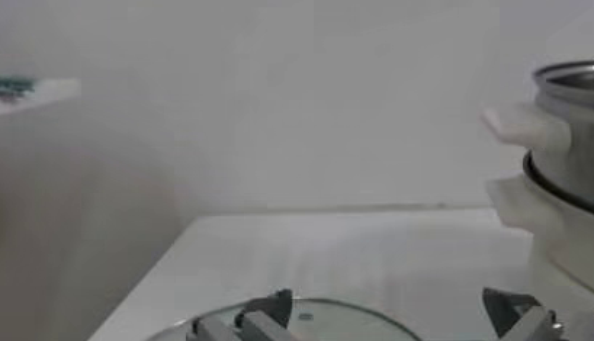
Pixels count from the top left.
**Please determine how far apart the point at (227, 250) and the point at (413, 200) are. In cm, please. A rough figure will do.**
27 centimeters

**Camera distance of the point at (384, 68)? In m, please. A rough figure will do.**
0.63 meters

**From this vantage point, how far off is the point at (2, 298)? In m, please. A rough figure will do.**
0.83 meters

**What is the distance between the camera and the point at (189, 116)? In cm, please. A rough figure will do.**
69 centimeters

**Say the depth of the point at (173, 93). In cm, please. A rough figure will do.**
68 centimeters

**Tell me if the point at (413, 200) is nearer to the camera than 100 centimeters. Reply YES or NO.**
YES

